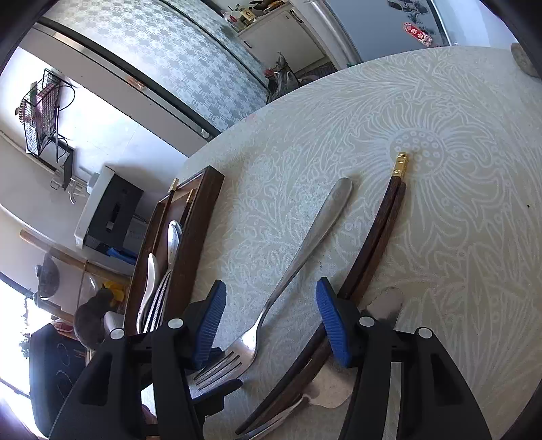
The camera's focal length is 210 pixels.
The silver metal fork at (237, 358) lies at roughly 5 in from the camera.
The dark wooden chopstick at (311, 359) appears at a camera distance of 4 in.
